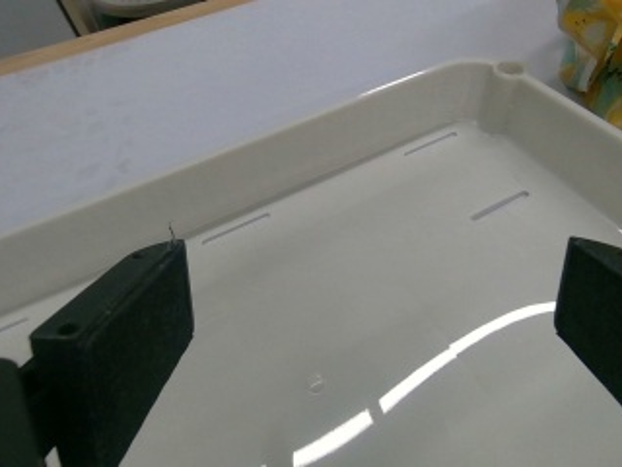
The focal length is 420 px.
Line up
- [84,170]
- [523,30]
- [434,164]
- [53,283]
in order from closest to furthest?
[53,283] → [434,164] → [84,170] → [523,30]

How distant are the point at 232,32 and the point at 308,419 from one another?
0.306 meters

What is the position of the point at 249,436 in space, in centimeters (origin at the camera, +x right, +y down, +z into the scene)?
(-2.1, 7.2, 15.0)

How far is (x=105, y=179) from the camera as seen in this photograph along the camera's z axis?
24.7cm

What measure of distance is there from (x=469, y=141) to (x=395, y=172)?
0.048 metres

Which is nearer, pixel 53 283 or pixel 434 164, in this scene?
pixel 53 283

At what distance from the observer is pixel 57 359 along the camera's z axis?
0.062 meters

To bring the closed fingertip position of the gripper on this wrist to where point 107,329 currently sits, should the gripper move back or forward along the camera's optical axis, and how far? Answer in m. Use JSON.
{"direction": "back", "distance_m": 0.046}

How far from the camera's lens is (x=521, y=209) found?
19.7cm

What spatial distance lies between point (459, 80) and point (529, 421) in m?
0.168

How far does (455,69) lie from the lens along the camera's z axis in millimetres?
219

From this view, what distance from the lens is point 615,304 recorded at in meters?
0.076

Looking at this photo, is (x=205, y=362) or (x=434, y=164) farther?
(x=434, y=164)

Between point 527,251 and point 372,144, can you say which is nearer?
point 527,251

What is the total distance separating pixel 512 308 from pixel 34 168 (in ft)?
0.904

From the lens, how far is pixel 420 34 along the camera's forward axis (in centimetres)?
31.2

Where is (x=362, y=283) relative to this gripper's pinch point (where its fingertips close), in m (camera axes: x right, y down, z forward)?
(0.008, 0.014, 0.070)

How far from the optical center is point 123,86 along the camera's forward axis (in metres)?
0.310

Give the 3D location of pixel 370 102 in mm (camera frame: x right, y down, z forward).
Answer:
(30, -66, 211)

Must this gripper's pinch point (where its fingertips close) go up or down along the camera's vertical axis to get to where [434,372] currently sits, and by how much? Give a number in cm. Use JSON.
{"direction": "down", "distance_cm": 4.4}

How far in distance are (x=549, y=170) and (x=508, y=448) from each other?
0.138 m

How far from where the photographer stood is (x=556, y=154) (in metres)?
0.203

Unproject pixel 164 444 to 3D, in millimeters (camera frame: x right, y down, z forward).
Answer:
(-52, 75, 152)

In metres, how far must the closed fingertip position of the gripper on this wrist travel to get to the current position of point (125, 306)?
0.062

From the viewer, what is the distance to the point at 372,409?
150 millimetres

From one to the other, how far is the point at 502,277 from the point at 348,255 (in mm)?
67

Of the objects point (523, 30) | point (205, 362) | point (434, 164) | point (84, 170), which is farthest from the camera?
point (523, 30)
